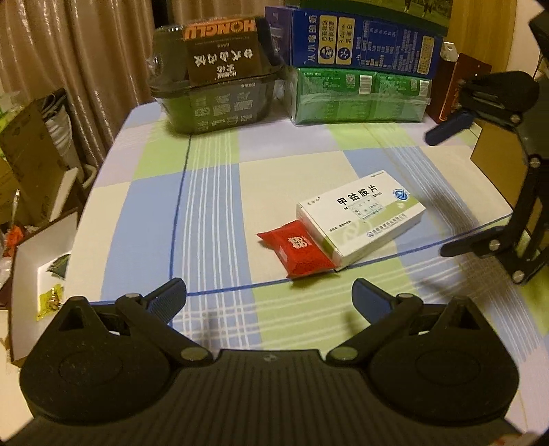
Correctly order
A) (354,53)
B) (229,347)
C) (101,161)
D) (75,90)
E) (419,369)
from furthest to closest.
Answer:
1. (101,161)
2. (75,90)
3. (354,53)
4. (229,347)
5. (419,369)

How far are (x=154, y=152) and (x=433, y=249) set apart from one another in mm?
389

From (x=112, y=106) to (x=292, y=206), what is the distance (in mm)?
1363

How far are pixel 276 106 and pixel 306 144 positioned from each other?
138mm

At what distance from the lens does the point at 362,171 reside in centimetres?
31.4

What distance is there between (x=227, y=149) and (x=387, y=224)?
0.768ft

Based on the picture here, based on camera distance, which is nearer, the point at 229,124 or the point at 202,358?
the point at 202,358

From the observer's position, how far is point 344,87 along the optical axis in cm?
34.5

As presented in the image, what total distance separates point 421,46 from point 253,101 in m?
0.307

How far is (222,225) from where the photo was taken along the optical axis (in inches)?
10.11

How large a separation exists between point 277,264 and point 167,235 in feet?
0.380

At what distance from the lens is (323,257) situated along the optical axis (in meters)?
0.206

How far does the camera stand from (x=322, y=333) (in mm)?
183

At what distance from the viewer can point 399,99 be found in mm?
369

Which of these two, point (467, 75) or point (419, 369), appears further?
point (467, 75)

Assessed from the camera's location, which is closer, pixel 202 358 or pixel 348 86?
pixel 202 358

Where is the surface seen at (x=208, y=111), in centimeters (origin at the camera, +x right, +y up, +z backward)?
(-8.9, 15.6, -34.4)

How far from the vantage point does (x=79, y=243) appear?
0.237m

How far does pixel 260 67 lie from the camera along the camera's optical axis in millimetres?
314

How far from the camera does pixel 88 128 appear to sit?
1072 mm

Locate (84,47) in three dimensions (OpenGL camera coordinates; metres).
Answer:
(-0.916, 0.846, -0.797)

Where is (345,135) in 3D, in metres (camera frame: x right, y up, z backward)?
(0.118, 0.130, -0.372)

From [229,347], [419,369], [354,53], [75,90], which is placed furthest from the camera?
[75,90]
